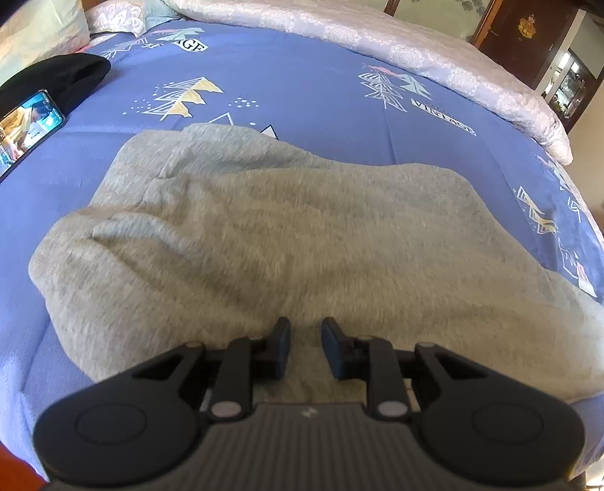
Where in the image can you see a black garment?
[57,83]

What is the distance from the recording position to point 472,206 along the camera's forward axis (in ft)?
0.820

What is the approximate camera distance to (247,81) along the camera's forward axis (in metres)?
0.363

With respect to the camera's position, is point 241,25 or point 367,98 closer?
point 367,98

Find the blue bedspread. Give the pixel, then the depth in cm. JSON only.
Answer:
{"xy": [302, 87], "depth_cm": 39.1}

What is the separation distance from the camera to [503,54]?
1498 millimetres

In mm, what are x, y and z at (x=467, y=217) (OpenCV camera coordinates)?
(155, -41, 244)

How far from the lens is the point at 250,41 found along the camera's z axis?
1.639 ft

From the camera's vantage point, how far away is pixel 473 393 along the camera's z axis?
0.058 m

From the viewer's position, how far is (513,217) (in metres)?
0.351

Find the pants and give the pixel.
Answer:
(264, 241)

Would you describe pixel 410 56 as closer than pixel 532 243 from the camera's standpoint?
No

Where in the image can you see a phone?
(26, 124)

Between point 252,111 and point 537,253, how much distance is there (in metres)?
0.442

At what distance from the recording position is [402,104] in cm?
46.6

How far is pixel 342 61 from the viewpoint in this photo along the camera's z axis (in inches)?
21.14

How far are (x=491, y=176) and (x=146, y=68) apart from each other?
63.2 centimetres

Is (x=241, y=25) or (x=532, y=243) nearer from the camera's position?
(x=532, y=243)

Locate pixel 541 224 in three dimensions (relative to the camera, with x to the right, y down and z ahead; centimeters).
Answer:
(41.3, -6.0, 37.3)

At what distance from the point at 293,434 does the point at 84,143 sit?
345mm

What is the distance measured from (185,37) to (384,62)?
54.2cm
